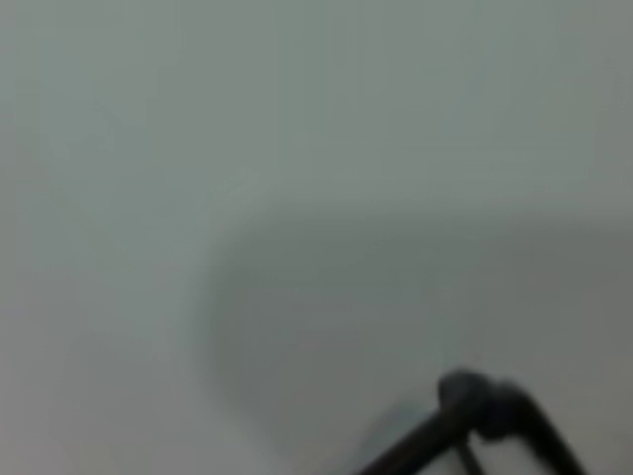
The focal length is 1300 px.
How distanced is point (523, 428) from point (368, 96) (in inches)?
2.58

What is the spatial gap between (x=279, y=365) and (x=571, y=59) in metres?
0.076

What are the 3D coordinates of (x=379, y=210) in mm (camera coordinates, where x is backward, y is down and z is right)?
(-225, -5, 11)

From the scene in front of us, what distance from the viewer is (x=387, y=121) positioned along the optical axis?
22.4 cm

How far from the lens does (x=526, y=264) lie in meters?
0.236

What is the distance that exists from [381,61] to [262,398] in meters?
0.061

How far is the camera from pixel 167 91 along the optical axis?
21.1cm

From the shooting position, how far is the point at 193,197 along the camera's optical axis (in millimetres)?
214

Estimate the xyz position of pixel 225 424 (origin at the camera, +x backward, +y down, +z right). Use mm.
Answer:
(-222, 31, -15)

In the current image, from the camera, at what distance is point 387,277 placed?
0.228m

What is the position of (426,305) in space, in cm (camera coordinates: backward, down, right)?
(-23.1, 1.2, 1.9)

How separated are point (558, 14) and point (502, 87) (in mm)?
17

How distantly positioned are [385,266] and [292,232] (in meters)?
0.018

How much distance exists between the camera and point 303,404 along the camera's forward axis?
0.740 feet

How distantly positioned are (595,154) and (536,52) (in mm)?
22

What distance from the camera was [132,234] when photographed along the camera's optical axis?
21.2cm

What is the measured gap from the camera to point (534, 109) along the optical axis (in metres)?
0.233

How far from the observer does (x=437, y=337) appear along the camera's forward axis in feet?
0.761
